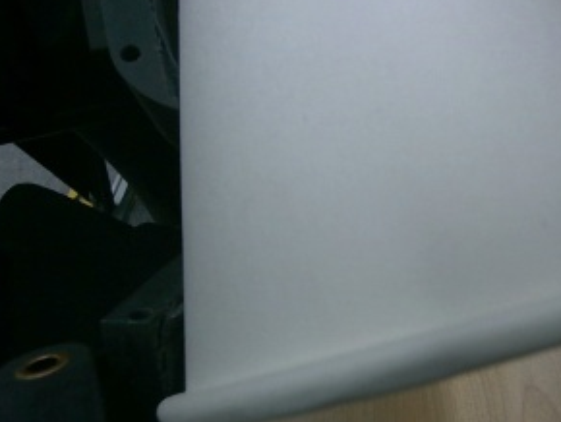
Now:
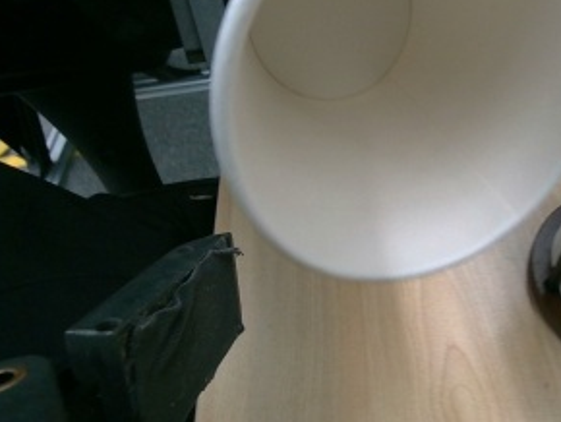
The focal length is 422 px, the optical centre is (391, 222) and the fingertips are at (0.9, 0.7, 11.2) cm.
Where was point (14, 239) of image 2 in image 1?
[51, 265]
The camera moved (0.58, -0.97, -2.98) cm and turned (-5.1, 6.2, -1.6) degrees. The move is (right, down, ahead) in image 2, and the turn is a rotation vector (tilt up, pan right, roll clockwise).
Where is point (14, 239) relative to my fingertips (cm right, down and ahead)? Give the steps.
Match in image 1: (51, 265)
Lens distortion: small
Corrected for the turn = (51, 265) rotated by (5.1, -6.2, 1.6) degrees = (-31, 219)
Shift in x = -31 - 14 = -45 px
Pixels from centre = -31 - 391 = -422 px
Depth = (focal length * move right - pixels from centre * move ahead) / shift = (422 * 0.58 - (-422) * (-2.98)) / (-45) = (244.76 - 1257.56) / (-45) = -1012.8 / (-45) = 22.5 cm
Right of the camera ~ -20.3 cm
Down from the camera ~ 0.9 cm
Offset = (right, down, depth) - fingertips = (-20.3, 0.9, 22.5) - (0.9, 0.7, 11.2) = (-21.2, 0.2, 11.3) cm
Would closing now pinch that exact spot? no
